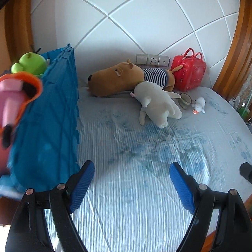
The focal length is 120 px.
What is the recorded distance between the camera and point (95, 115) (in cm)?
53.7

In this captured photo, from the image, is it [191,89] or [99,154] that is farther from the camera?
[191,89]

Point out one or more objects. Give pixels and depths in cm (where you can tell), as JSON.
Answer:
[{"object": "orange-and-pink plush", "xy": [1, 105]}, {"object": "bed", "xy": [150, 194], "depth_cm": 33.5}, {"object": "blue crate", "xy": [49, 124], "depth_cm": 16.7}, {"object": "green plush", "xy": [31, 63]}]

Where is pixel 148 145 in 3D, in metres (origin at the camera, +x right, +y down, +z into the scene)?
(0.089, 0.076, 0.453)

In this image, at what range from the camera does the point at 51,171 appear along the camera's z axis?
0.142 metres

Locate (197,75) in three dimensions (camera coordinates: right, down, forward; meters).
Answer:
(0.477, -0.344, 0.639)

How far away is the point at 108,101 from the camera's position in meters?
0.600

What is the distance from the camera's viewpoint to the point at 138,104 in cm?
60.1

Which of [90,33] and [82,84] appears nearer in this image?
[90,33]

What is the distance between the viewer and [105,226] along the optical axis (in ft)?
0.848

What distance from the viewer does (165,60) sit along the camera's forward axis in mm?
725

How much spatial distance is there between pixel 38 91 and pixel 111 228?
0.386 m

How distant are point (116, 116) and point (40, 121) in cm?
41.2

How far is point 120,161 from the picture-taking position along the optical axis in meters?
0.407

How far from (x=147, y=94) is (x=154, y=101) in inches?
2.00

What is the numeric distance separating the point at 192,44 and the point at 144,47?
39.9 cm

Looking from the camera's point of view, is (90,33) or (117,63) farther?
(117,63)

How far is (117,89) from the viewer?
57.9cm
